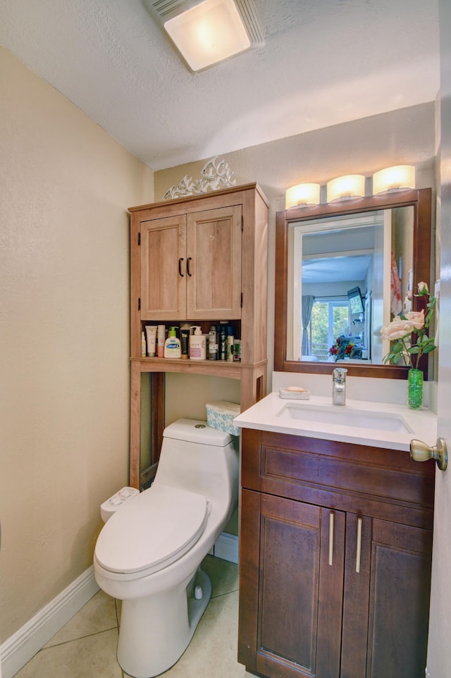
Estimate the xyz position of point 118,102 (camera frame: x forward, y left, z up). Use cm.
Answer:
(135, 50, 110)

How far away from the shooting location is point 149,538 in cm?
112

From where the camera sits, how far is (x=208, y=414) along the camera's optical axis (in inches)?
63.5

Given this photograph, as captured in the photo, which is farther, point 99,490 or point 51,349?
point 99,490

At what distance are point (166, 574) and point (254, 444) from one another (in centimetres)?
56

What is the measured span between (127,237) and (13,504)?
4.58 ft

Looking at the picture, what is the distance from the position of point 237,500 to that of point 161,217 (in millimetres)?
1618

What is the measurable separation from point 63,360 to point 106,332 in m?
0.29

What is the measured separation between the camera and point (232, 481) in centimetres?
149

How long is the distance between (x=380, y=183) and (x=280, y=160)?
55 cm

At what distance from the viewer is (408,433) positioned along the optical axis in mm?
1028

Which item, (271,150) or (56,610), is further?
(271,150)

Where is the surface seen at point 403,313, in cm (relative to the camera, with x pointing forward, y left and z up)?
(134, -82, 12)

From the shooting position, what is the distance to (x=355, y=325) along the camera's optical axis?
56.6 inches

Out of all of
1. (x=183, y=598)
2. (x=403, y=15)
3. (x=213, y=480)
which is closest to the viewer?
(x=403, y=15)

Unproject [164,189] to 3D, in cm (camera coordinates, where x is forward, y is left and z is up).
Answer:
(189, 40, 97)

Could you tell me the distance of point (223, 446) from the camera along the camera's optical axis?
1479 millimetres

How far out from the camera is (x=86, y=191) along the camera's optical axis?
4.70 ft

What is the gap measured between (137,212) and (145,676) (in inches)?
82.3

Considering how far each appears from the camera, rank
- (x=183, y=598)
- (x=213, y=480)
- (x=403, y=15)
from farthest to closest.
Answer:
(x=213, y=480), (x=183, y=598), (x=403, y=15)

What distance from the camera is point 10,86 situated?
1102 mm

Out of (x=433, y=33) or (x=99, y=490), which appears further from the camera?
(x=99, y=490)

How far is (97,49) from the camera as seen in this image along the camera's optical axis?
1.10 meters
